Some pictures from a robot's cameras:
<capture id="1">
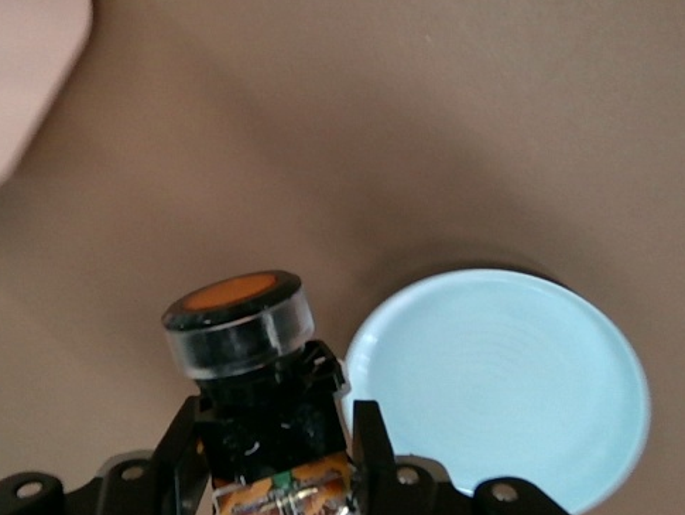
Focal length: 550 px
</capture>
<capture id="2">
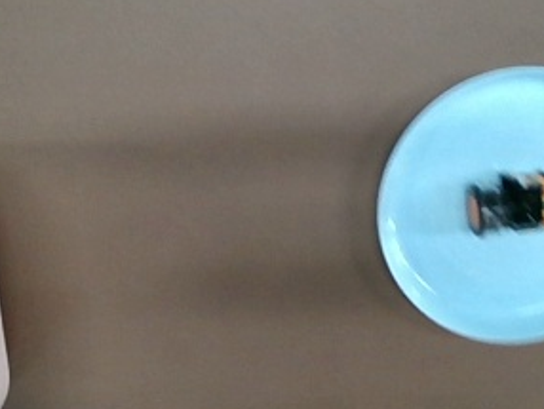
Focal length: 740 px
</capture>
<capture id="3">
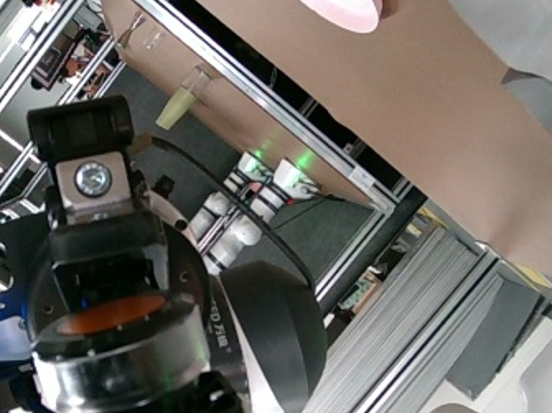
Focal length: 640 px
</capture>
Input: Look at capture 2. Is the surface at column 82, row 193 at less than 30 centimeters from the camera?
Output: No
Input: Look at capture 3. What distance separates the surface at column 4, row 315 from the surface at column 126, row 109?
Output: They're about 12.0 centimeters apart.
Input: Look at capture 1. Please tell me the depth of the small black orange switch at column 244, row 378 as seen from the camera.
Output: Its depth is about 12.8 centimeters.
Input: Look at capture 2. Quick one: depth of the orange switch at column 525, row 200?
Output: I'd say 45.8 centimeters.
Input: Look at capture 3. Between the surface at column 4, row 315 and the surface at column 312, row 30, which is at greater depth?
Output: Farther: the surface at column 312, row 30
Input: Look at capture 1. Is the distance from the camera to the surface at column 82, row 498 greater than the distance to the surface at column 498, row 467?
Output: No
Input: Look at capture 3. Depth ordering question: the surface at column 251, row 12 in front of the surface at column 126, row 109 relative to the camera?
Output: No
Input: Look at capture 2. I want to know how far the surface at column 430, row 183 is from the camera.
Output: Estimated at 48.2 centimeters.
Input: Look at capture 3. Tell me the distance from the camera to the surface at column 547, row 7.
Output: Roughly 22.4 centimeters from the viewpoint.
